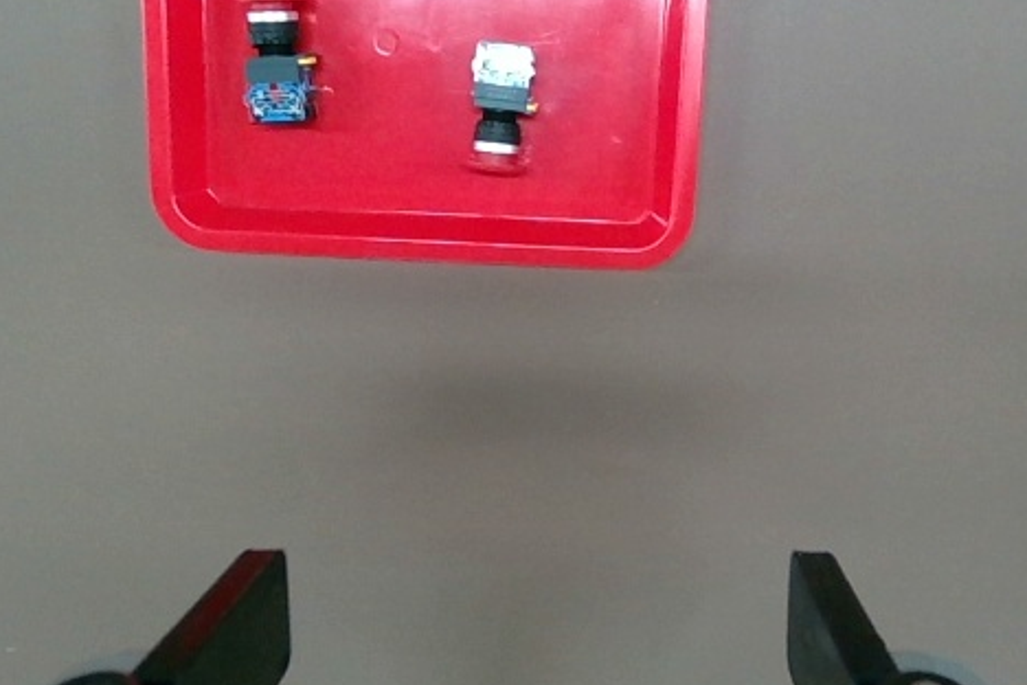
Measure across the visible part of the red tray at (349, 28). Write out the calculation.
True size ≈ 32.8 cm
Edges: (146, 17), (703, 48)
Size in the image = sqrt((703 - 146)^2 + (48 - 17)^2) = 558 px
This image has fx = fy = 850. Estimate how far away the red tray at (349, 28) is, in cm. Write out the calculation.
Depth = focal length * true size / size in the image = 850 * 32.8 / 558 = 50.0 cm
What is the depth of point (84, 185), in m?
0.541
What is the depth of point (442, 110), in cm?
54.0
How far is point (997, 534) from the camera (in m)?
0.611
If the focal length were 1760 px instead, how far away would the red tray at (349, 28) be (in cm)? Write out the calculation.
Depth = focal length * true size / size in the image = 1760 * 32.8 / 558 = 103.5 cm
